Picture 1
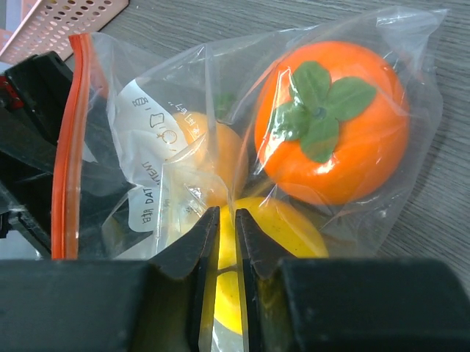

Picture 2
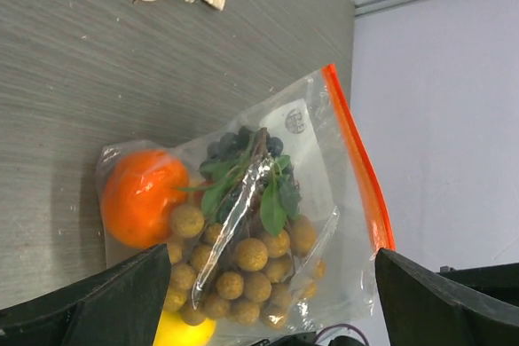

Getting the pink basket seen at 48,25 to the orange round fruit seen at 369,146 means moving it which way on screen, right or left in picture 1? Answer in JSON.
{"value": "right"}

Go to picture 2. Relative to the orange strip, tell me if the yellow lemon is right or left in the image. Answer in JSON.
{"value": "left"}

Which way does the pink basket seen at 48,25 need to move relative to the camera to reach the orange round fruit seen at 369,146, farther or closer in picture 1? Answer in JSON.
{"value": "closer"}

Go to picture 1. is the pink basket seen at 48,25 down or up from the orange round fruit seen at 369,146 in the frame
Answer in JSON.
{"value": "up"}

